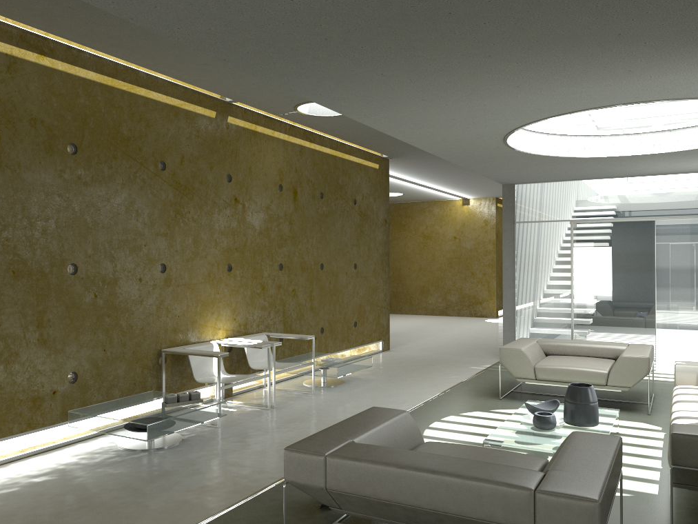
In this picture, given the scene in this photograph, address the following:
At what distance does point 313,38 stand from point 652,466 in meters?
3.79

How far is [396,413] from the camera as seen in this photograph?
373cm

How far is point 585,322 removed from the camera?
28.8 feet

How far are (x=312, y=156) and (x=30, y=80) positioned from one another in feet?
13.6

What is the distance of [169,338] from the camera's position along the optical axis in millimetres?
6032

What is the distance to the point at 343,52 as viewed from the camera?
3.50 metres

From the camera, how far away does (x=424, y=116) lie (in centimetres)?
505

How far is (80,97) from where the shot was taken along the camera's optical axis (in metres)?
5.16

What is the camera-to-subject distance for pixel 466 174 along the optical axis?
1247cm

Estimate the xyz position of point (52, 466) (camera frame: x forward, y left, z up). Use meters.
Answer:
(4.52, 2.19, -1.51)

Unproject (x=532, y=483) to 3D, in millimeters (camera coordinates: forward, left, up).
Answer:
(2525, -760, -915)

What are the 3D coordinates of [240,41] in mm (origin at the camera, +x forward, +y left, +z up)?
(3337, 591, 1202)

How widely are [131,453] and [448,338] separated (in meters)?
8.16

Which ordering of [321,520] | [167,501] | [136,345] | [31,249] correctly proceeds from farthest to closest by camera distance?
1. [136,345]
2. [31,249]
3. [167,501]
4. [321,520]

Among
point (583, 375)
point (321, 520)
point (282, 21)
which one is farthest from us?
point (583, 375)

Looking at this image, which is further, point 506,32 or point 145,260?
point 145,260

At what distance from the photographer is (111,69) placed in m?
5.44

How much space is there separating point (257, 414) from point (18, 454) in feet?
7.00

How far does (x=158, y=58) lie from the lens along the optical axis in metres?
5.38

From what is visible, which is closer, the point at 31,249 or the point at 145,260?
the point at 31,249

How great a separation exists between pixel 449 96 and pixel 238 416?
11.9 feet

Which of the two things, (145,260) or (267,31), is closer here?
(267,31)

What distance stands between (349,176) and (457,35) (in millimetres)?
6082
